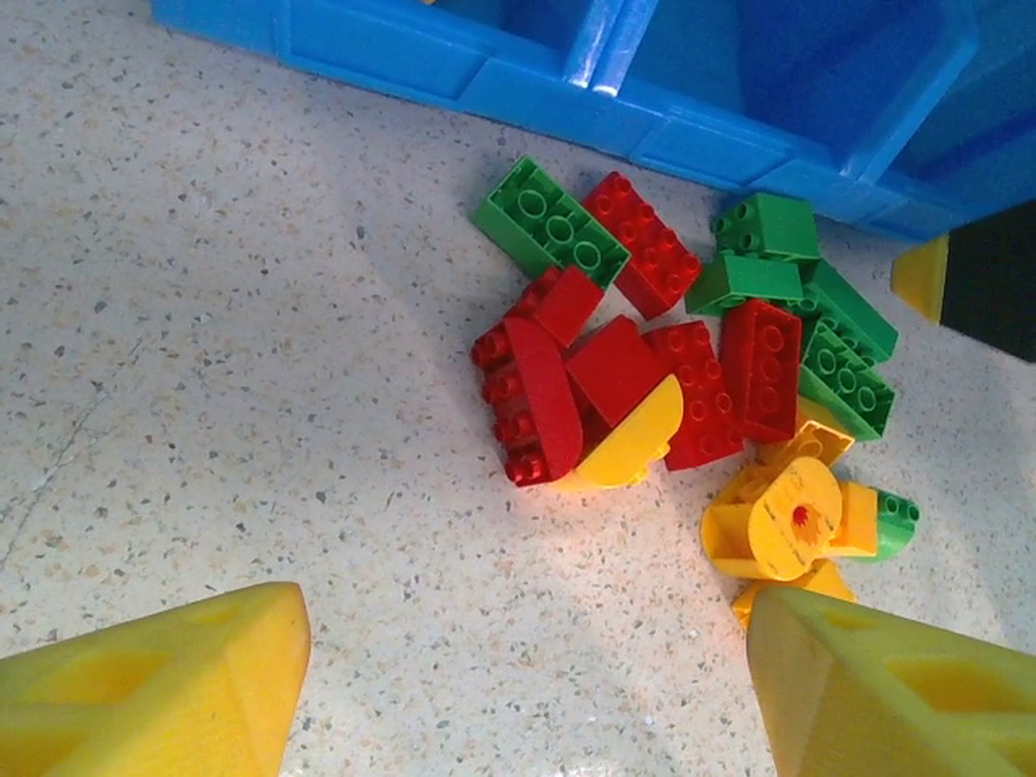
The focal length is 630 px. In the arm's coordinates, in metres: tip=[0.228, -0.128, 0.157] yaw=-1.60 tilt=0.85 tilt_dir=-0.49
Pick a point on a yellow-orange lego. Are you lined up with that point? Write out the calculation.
Yellow-orange lego: at (768, 538)
Spot straight below the gripper: (340, 582)
Offset right in the image ≈ 0.170 m
Offset up in the image ≈ 0.017 m
Image right, in the arm's axes = (cos(yaw), sin(yaw)) = (cos(-1.60), sin(-1.60)) = (-0.029, -1.000)
Image up, in the arm's axes = (-sin(yaw), cos(yaw)) = (1.000, -0.029)
Move = offset right · image right + offset up · image up = 0.170 · (-0.029, -1.000) + 0.017 · (1.000, -0.029) = (0.012, -0.170) m
Target = tip + move = (0.228, -0.128) + (0.012, -0.170) = (0.240, -0.298) m
Distance to move = √(0.012² + (-0.170)²) = 0.170 m
Lined up (within 0.02 m)? 0.170 ≥ 0.02, so no
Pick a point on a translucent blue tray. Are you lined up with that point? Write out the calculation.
Translucent blue tray: at (886, 112)
Spot straight below the gripper: (340, 582)
Offset right in the image ≈ 0.214 m
Offset up in the image ≈ 0.207 m
Image right, in the arm's axes = (cos(yaw), sin(yaw)) = (cos(-1.60), sin(-1.60)) = (-0.029, -1.000)
Image up, in the arm's axes = (-sin(yaw), cos(yaw)) = (1.000, -0.029)
Move = offset right · image right + offset up · image up = 0.214 · (-0.029, -1.000) + 0.207 · (1.000, -0.029) = (0.201, -0.220) m
Target = tip + move = (0.228, -0.128) + (0.201, -0.220) = (0.429, -0.348) m
Distance to move = √(0.201² + (-0.220)²) = 0.298 m
Lined up (within 0.02 m)? 0.298 ≥ 0.02, so no
